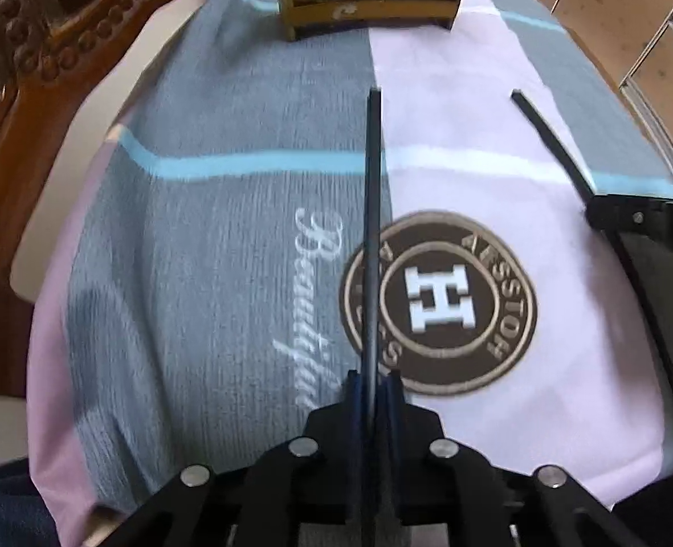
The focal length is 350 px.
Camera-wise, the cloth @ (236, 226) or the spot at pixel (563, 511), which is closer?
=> When the cloth @ (236, 226) and the spot at pixel (563, 511) are compared by distance to the camera, the closer is the spot at pixel (563, 511).
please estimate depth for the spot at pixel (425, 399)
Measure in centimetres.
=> The distance from the camera to the spot at pixel (425, 399) is 12.6cm.
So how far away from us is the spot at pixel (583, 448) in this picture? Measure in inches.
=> Relative to the camera, the spot at pixel (583, 448) sits at a depth of 4.3in.
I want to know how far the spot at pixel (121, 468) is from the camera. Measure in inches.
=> The spot at pixel (121, 468) sits 3.8in from the camera.
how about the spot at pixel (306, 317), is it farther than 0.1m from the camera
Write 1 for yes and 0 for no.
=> 1
